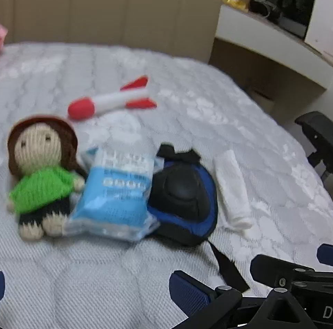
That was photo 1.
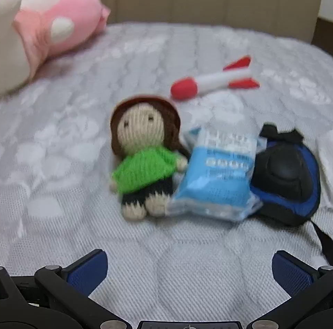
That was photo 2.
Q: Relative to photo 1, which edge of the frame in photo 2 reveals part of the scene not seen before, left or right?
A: left
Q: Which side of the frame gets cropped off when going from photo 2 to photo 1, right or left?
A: left
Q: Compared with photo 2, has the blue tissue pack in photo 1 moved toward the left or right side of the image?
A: left
